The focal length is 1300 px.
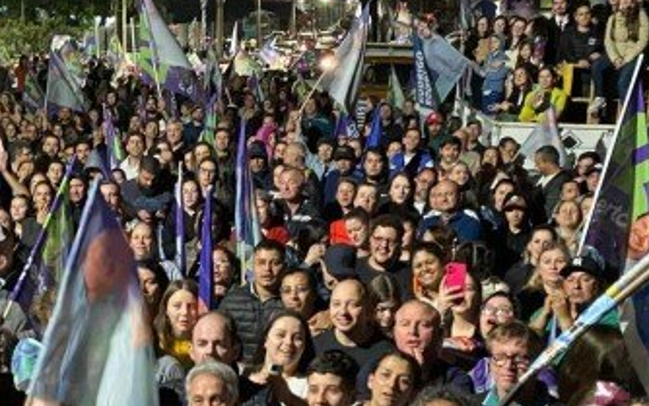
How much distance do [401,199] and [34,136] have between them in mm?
7949

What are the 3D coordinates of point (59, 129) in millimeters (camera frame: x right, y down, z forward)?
(-3547, -1001, 17330)

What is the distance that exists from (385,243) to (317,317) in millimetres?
1039

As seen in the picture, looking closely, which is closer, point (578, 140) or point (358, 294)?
point (358, 294)

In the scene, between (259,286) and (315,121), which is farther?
(315,121)

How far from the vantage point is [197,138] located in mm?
17213

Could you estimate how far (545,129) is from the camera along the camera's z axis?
1578 centimetres

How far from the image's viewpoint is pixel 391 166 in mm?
14508

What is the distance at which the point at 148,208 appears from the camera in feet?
38.6

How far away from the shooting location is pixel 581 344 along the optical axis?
5981mm

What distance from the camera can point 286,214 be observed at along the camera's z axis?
1201 centimetres

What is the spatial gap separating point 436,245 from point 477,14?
20064mm

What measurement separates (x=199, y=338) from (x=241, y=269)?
3.83 m

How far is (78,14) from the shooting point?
243 ft

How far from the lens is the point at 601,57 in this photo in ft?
57.9

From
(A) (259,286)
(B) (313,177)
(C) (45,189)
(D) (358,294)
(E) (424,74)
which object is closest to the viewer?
(D) (358,294)

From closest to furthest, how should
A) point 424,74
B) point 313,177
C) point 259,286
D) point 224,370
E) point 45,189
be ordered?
point 224,370, point 259,286, point 45,189, point 313,177, point 424,74

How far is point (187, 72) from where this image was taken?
60.0ft

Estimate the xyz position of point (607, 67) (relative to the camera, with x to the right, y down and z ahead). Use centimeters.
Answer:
(361, -173, 1759)

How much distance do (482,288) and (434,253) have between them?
367 mm

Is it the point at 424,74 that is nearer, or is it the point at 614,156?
the point at 614,156

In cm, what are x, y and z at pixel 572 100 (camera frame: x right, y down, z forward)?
(326, -135, 1806)

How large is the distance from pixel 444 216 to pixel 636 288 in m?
6.12
